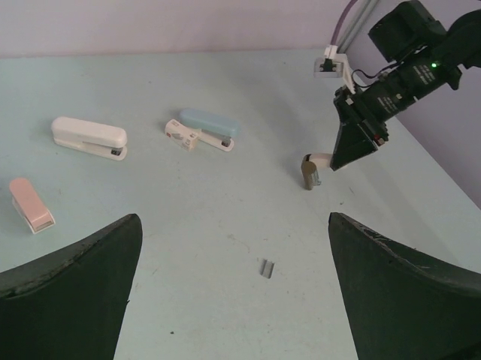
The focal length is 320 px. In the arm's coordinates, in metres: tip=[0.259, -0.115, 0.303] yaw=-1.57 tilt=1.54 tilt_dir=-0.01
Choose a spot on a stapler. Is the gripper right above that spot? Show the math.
Stapler: pixel (93, 138)
Where the gripper would land: (158, 344)
Gap right in the picture ~ -0.135 m
Gap up in the picture ~ 0.253 m
Picture right, in the arm's axes = (cos(yaw), sin(yaw)) = (cos(-1.57), sin(-1.57)) = (0.001, -1.000)
Picture up, in the arm's axes = (-sin(yaw), cos(yaw)) = (1.000, 0.001)
Move = gap right * picture right + gap up * picture up = -0.135 * (0.001, -1.000) + 0.253 * (1.000, 0.001) = (0.253, 0.135) m
New position = tip + move = (0.259, -0.115) + (0.253, 0.135) = (0.512, 0.020) m
Length of the move = sqrt(0.253**2 + 0.135**2) = 0.287 m
Lined up (within 0.02 m)? 0.287 >= 0.02, so no
